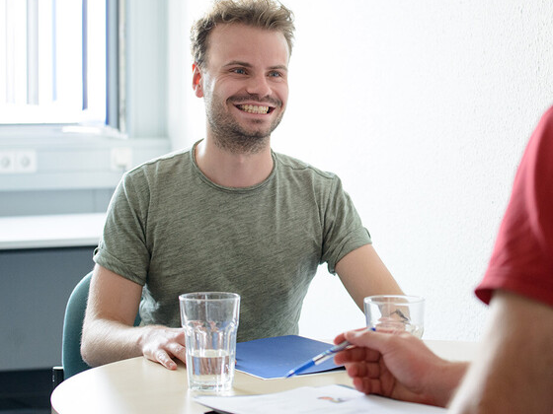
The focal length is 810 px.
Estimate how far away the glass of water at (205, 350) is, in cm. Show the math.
Opposite edges: (209, 291), (211, 395)
Real size ≈ 13.9 cm
Apparent size = sqrt((211 - 209)^2 + (395 - 291)^2) = 104 px
Depth = focal length * real size / apparent size = 810 * 13.9 / 104 = 108.3 cm
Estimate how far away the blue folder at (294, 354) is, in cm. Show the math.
Opposite edges: (236, 359), (332, 347)
Real size ≈ 15.1 cm
Apparent size = sqrt((332 - 236)^2 + (359 - 347)^2) = 97 px
Depth = focal length * real size / apparent size = 810 * 15.1 / 97 = 126.1 cm
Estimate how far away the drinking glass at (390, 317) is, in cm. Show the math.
Opposite edges: (365, 316), (424, 316)
Real size ≈ 8.6 cm
Apparent size = 424 - 365 = 59 px
Depth = focal length * real size / apparent size = 810 * 8.6 / 59 = 118.1 cm
